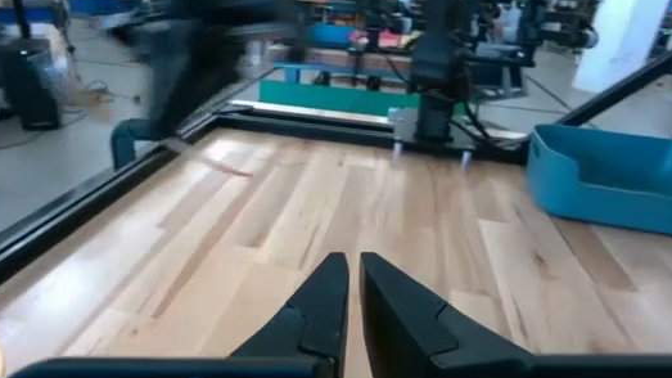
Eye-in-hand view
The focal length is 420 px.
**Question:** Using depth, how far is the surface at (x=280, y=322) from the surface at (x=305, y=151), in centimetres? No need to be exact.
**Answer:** 59 cm

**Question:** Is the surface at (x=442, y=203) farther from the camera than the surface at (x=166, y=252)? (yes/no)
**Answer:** Yes

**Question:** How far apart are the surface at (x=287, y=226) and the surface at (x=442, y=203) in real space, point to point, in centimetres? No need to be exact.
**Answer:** 20 cm

